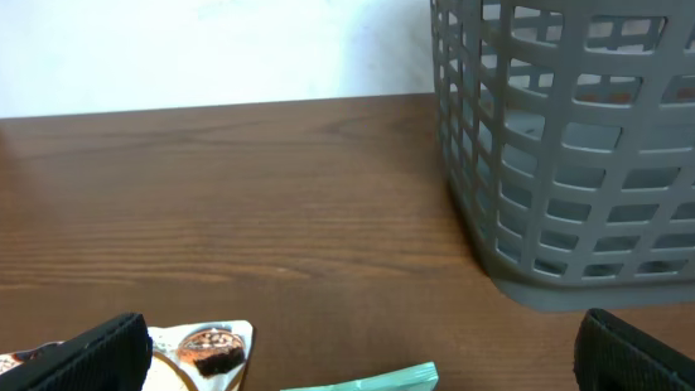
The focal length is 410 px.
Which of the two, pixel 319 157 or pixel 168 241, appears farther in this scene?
pixel 319 157

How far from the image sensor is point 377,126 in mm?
520

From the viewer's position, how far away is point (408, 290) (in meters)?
0.30

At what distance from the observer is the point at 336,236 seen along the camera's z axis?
35.5 centimetres

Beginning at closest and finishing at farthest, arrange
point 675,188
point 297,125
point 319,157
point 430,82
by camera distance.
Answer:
1. point 675,188
2. point 319,157
3. point 297,125
4. point 430,82

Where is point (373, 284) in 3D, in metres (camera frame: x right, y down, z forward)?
(0.020, 0.067, 0.310)

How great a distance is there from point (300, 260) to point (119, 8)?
443 mm

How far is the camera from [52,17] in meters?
0.54

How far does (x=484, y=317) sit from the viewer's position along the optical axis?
0.28 m

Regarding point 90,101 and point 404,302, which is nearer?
point 404,302

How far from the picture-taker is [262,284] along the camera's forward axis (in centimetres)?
31.5

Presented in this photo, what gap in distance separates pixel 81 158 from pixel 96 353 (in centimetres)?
51.1

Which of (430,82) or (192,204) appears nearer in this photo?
(192,204)

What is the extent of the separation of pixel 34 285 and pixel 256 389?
21.7cm

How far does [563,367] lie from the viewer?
0.08m

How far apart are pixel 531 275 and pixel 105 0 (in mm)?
591

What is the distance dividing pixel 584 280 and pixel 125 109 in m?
0.63

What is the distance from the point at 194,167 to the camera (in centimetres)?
46.4

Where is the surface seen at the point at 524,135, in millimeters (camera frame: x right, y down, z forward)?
(88, -30, 204)

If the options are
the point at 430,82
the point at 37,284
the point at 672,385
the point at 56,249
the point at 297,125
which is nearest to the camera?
the point at 672,385

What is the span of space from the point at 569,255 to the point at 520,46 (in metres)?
0.12

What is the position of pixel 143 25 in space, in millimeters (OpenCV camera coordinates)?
(-275, -229, 543)

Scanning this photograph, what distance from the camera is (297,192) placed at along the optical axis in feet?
1.36
